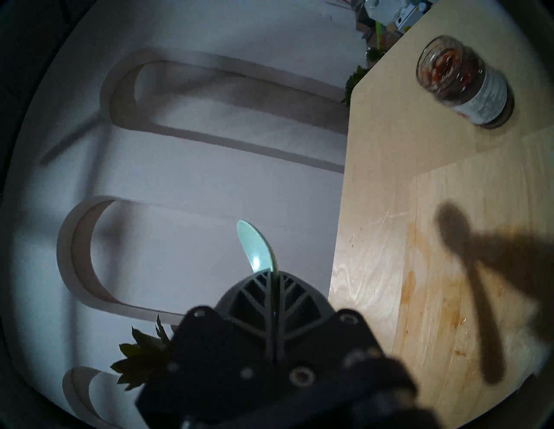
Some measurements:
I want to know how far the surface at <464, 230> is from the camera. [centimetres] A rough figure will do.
~17 centimetres

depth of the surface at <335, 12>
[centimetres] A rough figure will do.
~203 centimetres

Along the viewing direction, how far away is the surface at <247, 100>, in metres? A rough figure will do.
~1.78 metres

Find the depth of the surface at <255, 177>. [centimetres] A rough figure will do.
~154 centimetres

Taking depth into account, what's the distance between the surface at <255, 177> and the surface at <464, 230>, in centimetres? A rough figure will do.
~144 centimetres

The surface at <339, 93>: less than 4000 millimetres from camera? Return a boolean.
True

